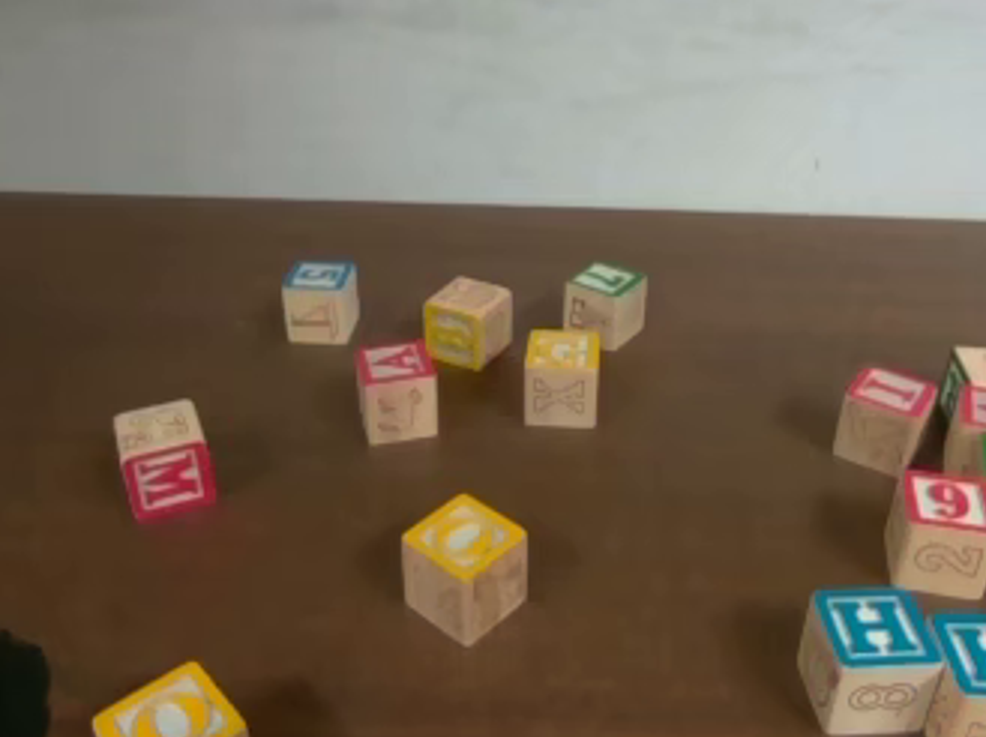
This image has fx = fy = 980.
Prompt: Which side would I find the yellow-faced wooden cube at [472, 307] on relative to my fingers, left or right?
Response: left

Prompt: How far forward must the end effector still travel before its fingertips come level with the yellow-faced wooden cube at [472, 307]? I need it in m. A rough figure will do.
Response: 0.34

